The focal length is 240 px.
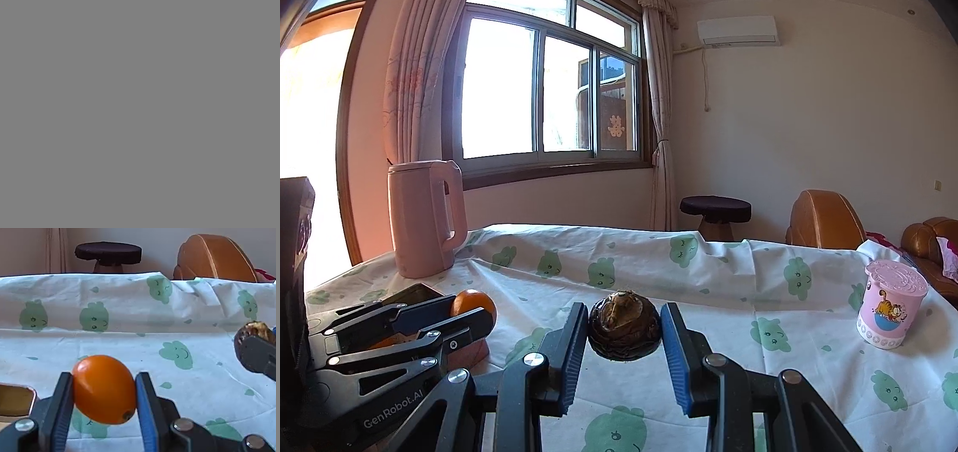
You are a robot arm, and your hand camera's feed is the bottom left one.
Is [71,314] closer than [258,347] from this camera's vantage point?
No

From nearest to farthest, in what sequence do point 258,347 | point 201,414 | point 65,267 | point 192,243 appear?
point 258,347 → point 201,414 → point 192,243 → point 65,267

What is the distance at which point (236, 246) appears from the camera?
1342 mm

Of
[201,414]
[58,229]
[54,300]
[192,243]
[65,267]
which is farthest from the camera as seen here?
[65,267]

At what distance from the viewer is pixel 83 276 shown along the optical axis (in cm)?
38.4

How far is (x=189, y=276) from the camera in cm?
173.4

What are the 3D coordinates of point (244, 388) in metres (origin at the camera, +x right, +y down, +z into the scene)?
(0.129, 0.059, 0.267)

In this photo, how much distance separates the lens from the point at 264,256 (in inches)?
90.41

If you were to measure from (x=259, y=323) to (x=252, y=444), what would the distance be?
0.331ft

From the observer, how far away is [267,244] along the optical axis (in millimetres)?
2226

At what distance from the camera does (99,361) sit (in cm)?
12.0

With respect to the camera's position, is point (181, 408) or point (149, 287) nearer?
point (181, 408)

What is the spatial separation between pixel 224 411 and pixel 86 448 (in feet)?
0.46

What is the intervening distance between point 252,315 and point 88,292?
29.9 centimetres

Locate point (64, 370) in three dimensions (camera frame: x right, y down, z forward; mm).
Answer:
(-82, 36, 263)

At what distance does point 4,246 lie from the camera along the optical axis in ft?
4.82

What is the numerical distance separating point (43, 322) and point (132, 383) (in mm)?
259

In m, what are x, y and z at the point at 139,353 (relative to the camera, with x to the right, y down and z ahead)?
(0.003, 0.018, 0.316)

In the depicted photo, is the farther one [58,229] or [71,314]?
[58,229]

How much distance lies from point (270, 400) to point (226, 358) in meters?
0.09

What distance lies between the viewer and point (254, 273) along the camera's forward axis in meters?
1.22

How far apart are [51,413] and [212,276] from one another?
1.29m

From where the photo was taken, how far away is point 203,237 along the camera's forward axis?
1406mm
